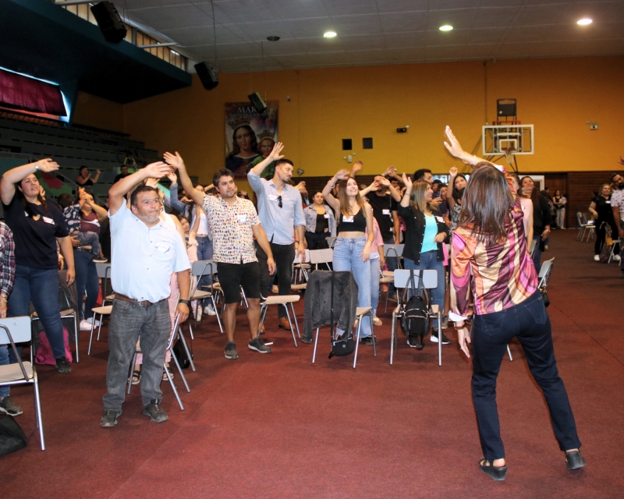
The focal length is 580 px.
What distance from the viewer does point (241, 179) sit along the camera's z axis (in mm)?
19375

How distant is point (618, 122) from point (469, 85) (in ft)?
16.0

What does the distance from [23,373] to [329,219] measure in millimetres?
6681

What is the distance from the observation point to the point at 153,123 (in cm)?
2030

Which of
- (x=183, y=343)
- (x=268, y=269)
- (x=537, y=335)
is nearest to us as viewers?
(x=537, y=335)

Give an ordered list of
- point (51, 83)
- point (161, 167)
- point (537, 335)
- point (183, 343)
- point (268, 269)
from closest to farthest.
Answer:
1. point (537, 335)
2. point (161, 167)
3. point (183, 343)
4. point (268, 269)
5. point (51, 83)

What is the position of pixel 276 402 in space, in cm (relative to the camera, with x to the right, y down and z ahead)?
(-24, 103, 389)

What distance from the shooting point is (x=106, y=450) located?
10.4ft

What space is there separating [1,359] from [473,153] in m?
16.5

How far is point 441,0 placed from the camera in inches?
491

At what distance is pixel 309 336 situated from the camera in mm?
5172

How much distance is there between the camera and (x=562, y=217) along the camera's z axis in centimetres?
1950

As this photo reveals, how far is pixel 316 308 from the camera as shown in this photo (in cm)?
488

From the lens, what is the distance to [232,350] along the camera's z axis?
5.03m

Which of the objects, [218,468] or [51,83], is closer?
[218,468]

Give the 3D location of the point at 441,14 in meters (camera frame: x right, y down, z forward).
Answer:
(3.03, -5.48, 13.49)

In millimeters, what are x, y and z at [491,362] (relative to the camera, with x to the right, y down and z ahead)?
(817, 512, 2629)

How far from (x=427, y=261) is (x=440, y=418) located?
218 cm

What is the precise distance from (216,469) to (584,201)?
18.7 m

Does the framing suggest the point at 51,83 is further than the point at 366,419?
Yes

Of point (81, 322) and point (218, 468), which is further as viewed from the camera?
point (81, 322)

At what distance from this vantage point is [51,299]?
4.41 metres

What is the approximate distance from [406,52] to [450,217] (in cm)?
1069
